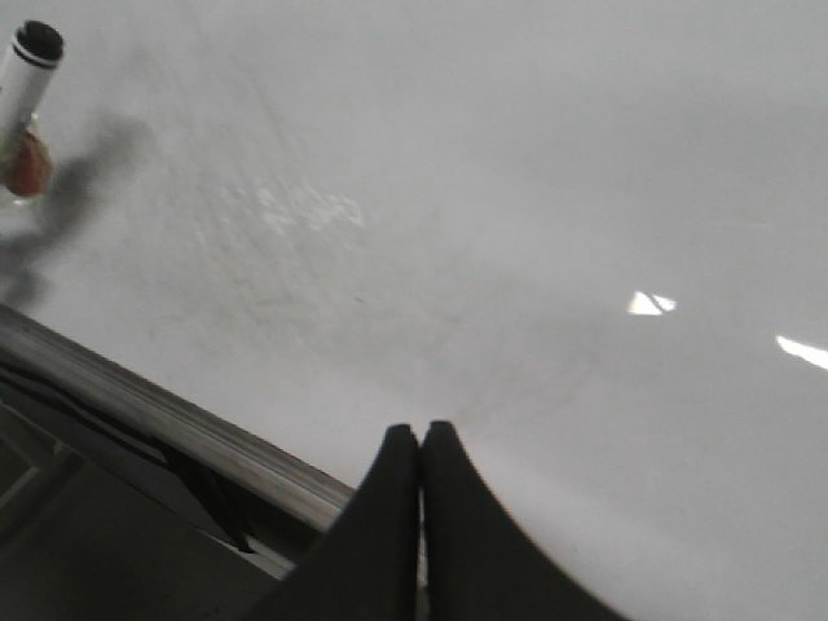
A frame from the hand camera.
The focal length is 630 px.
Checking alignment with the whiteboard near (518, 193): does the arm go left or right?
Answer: My answer: right.
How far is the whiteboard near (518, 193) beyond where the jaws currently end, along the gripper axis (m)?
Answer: Roughly 0.107 m ahead of the tips.
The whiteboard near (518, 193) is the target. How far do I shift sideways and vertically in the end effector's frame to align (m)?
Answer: Go 0.033 m to the right and 0.030 m up.
